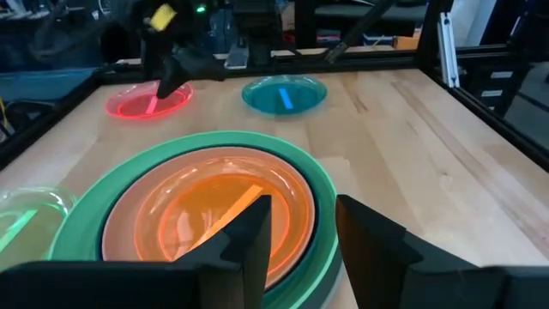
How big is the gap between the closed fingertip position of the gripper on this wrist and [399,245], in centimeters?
4.8

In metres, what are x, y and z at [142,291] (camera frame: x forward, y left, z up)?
(0.036, 0.017, -0.017)

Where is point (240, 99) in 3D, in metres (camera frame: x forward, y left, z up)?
(0.511, 0.067, 0.105)

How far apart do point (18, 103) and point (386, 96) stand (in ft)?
2.09

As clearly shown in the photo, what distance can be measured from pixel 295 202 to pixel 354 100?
29.0 cm

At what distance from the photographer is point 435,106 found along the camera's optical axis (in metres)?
0.46

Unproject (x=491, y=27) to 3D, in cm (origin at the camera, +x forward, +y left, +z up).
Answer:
(116.0, -90.4, 55.0)

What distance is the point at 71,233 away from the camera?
0.24 meters

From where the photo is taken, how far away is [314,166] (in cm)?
29.0

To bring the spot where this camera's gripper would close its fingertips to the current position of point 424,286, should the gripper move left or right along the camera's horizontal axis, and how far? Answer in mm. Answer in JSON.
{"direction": "right", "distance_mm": 18}

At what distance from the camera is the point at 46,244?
27.3 centimetres

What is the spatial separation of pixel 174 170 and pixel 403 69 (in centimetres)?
52.4

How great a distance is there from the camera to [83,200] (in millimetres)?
265

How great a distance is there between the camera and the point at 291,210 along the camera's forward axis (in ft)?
0.86

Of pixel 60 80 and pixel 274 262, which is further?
pixel 60 80

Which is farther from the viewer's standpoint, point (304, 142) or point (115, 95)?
point (115, 95)

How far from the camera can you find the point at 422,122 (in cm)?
42.7

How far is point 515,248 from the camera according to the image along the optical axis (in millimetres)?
249

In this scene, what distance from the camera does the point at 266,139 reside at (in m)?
0.33

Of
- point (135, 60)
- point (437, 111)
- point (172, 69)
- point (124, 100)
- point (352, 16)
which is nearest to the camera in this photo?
point (172, 69)

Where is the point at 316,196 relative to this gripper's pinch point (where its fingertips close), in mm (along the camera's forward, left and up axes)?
(152, -27, -17)

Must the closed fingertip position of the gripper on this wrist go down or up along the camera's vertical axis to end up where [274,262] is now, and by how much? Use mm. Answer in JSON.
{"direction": "down", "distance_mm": 62}

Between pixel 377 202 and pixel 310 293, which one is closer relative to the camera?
pixel 310 293

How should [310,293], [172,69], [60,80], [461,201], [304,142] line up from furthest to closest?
1. [60,80]
2. [304,142]
3. [172,69]
4. [461,201]
5. [310,293]

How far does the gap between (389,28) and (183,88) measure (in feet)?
2.08

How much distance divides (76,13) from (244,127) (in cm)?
172.4

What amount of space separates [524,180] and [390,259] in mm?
364
